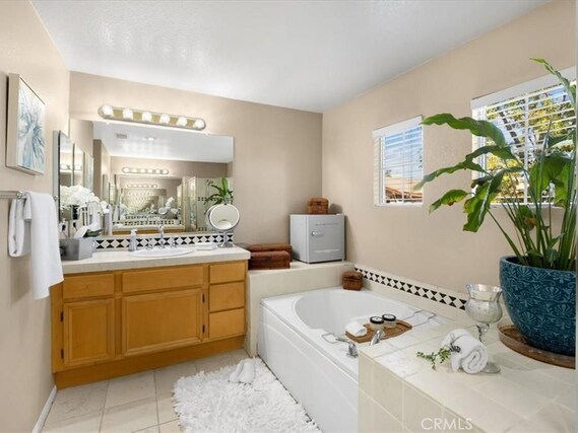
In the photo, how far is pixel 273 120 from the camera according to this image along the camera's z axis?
3434 mm

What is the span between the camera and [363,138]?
3.05 m

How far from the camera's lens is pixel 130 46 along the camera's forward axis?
219 cm

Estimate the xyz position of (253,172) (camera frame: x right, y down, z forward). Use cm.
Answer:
(-40, -49, 334)

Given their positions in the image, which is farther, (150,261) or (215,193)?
(215,193)

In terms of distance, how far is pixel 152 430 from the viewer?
6.04 ft

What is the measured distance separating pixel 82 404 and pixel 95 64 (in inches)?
102

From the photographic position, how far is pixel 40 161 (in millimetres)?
1797

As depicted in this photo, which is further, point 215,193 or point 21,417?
point 215,193

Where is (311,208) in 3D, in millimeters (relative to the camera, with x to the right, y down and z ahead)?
(256, -94, 3395)

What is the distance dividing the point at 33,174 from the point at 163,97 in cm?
151

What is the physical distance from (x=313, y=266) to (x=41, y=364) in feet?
7.19

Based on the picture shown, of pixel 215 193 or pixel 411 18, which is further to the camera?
pixel 215 193

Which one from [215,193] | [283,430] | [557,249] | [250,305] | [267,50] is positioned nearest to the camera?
[557,249]

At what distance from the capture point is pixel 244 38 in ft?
6.82

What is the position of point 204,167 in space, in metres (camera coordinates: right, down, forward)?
(-0.88, -0.51, 3.14)

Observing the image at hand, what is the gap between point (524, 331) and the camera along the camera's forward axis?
132 cm

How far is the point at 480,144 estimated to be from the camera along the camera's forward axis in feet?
6.65

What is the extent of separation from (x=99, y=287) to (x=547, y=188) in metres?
2.80

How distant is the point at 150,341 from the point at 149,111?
2.09m

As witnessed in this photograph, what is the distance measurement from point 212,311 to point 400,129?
2301mm

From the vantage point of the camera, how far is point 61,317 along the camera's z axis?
2.14 meters

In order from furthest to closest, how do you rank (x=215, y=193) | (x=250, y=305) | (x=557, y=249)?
(x=215, y=193)
(x=250, y=305)
(x=557, y=249)
